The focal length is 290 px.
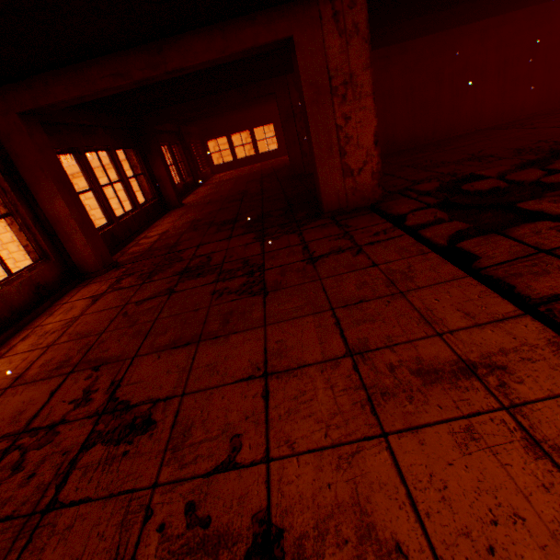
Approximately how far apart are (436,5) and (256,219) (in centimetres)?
492

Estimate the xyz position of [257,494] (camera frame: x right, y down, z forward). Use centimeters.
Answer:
(-10, 92, 127)

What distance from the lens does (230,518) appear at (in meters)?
1.22

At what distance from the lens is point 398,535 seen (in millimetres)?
1031

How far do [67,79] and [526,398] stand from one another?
17.8ft

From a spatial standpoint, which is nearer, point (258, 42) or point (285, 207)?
point (258, 42)

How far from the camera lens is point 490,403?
1.36m

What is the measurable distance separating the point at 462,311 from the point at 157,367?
7.27 feet

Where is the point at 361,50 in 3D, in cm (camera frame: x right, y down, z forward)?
(105, -294, 374)

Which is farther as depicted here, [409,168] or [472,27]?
[472,27]

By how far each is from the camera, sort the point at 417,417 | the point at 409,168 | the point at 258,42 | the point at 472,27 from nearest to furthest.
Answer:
1. the point at 417,417
2. the point at 258,42
3. the point at 409,168
4. the point at 472,27

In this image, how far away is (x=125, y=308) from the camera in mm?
3385

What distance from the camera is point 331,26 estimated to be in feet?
11.9

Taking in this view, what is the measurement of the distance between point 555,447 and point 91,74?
17.6ft

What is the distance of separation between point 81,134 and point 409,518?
299 inches

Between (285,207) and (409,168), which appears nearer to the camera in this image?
(285,207)

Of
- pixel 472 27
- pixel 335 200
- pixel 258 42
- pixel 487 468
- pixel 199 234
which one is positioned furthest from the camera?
pixel 472 27

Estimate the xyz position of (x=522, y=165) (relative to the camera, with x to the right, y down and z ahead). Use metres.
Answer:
(3.92, -1.85, 4.67)

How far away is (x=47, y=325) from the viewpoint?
3.52 metres

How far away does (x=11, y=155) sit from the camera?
4.05 meters

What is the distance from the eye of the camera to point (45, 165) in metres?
4.13

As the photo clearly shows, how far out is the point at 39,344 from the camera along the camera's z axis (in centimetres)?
311

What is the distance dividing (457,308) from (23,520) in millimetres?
2682
